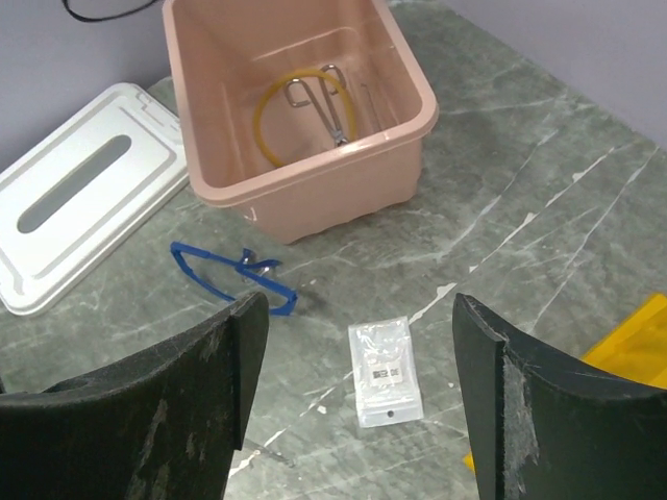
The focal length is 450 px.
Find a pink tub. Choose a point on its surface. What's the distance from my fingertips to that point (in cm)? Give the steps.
Where the fingertips would meet: at (359, 304), depth ≈ 14.9 cm
Pink tub: at (302, 193), depth ≈ 39.7 cm
Ahead = object depth - fingertip depth = 39.7 - 14.9 = 24.8 cm
Right of the fingertips ≈ -5.9 cm
Down from the fingertips ≈ -6.7 cm
Total distance = √(ahead² + right² + down²) = √(24.8² + (-5.9)² + (-6.7)²) = 26.4 cm
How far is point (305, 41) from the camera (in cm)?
56.9
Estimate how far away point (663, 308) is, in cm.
40.2
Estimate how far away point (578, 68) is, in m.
0.51
